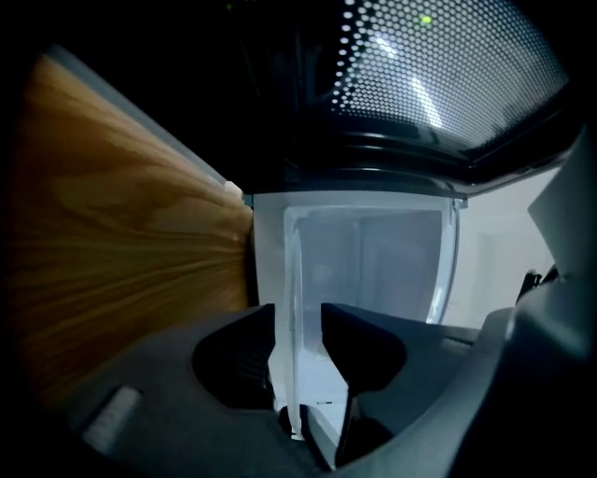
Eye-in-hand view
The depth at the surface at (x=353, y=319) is 66 mm.
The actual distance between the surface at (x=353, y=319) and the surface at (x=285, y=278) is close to 71 mm.
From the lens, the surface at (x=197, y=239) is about 75 mm away.
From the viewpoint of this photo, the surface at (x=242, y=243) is 132 mm away.
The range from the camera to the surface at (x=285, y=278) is 124 mm.
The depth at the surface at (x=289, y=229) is 127 mm.
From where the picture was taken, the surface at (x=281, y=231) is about 119 mm away.
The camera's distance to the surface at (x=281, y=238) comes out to 120 mm.
